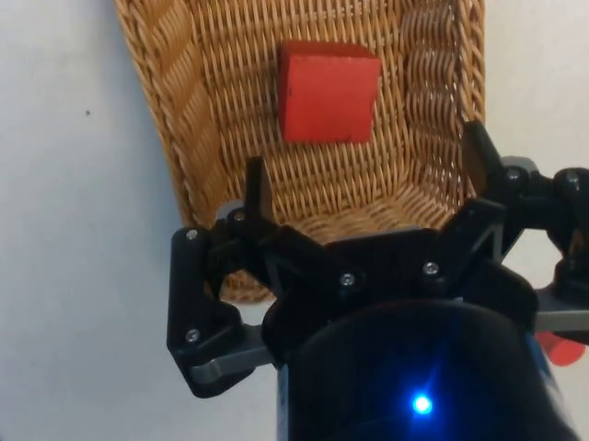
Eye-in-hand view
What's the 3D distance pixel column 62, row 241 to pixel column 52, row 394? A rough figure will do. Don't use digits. Fifteen centimetres.
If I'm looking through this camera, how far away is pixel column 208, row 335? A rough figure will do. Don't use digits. Fourteen centimetres.
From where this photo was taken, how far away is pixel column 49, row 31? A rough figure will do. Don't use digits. Thirty-four centimetres.
